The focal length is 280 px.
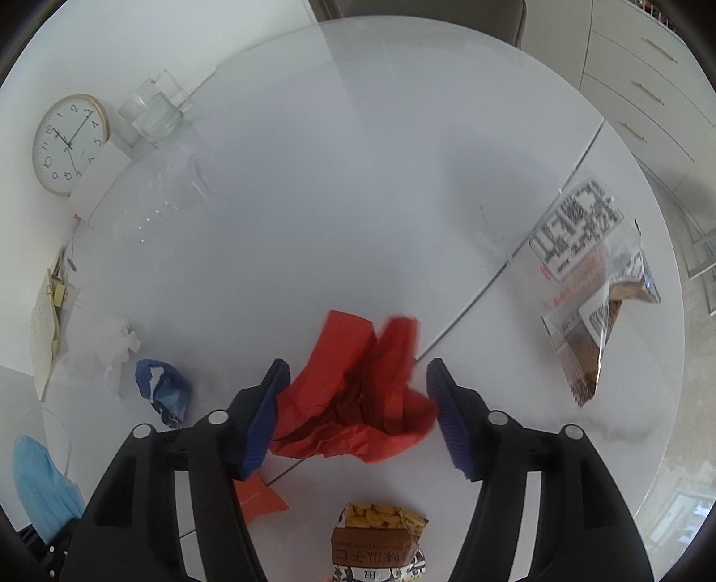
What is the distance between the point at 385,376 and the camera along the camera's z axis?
0.329 feet

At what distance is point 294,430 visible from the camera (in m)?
0.093

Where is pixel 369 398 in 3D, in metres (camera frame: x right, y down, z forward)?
(0.005, 0.039, 0.100)

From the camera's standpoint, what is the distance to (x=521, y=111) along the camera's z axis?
17.8 centimetres

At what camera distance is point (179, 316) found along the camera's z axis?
197mm

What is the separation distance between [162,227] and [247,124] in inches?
6.28

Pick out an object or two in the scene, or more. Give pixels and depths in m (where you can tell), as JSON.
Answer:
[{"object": "crumpled red paper", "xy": [353, 402], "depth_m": 0.101}, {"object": "clear snack bag", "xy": [590, 287]}]

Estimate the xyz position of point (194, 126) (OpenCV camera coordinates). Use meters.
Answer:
(-0.267, -0.278, 0.332)

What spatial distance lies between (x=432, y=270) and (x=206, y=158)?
299 millimetres

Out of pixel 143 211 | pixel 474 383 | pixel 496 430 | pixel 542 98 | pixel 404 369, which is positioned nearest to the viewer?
pixel 496 430

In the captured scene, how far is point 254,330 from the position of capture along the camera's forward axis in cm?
17.3

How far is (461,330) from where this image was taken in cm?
14.0

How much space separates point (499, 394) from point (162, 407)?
22.2cm

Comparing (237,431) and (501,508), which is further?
(237,431)

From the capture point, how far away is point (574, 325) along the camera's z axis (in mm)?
100

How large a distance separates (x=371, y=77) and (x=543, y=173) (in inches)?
8.63

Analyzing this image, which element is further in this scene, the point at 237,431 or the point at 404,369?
the point at 404,369

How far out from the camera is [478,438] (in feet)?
0.217
